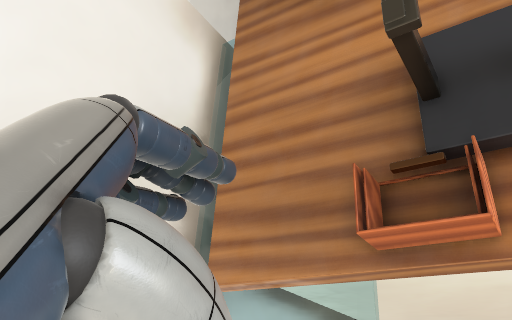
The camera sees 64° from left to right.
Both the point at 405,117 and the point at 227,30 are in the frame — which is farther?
the point at 227,30

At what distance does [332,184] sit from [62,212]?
18.17 inches

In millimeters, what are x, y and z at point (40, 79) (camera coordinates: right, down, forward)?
(-277, -104, 531)

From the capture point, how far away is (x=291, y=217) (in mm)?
532

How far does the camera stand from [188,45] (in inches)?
32.12

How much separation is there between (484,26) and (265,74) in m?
0.329

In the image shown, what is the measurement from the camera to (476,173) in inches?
15.88

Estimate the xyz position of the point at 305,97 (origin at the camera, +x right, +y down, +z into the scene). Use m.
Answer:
(0.073, -0.093, 0.612)

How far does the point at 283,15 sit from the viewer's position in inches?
28.79

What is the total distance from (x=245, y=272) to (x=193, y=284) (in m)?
0.465

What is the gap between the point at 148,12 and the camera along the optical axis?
738mm

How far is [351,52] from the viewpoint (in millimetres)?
600

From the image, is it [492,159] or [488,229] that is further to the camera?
[492,159]

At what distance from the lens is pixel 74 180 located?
8.3 centimetres

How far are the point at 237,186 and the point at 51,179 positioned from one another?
0.535 m

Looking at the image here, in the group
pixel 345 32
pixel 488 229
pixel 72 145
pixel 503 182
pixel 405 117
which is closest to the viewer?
pixel 72 145

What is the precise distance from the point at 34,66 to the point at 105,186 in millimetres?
516

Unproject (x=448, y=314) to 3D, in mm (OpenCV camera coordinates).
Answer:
(362, 291, 777)

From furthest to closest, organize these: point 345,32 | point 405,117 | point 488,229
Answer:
point 345,32
point 405,117
point 488,229

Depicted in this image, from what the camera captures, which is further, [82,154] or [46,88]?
[46,88]

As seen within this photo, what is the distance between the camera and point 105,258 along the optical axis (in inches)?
3.01

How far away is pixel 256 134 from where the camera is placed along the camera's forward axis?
63.7cm

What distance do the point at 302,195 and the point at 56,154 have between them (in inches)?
18.40
